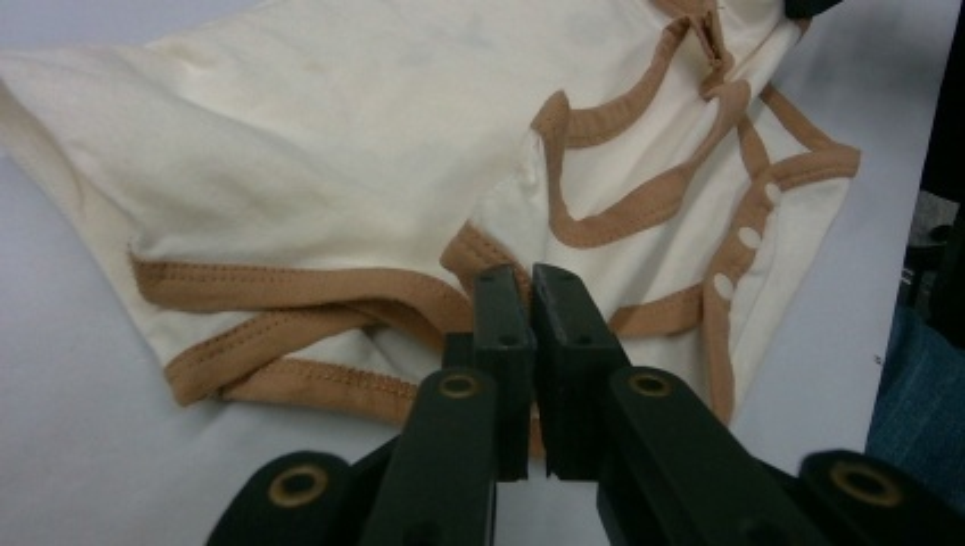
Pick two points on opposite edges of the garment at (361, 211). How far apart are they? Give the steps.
True span: about 26.2 cm
Edges: (62, 211), (836, 211)
Span in pixels = 836 - 62 = 774 px
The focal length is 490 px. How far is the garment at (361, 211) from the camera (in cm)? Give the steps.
Distance from the camera = focal length * true span / span in pixels = 490 * 26.2 / 774 = 16.6 cm
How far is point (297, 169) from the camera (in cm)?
14.6
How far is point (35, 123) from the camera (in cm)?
14.2
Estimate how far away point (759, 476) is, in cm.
5.1
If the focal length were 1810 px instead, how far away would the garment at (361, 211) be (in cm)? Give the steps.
Distance from the camera = focal length * true span / span in pixels = 1810 * 26.2 / 774 = 61.3 cm
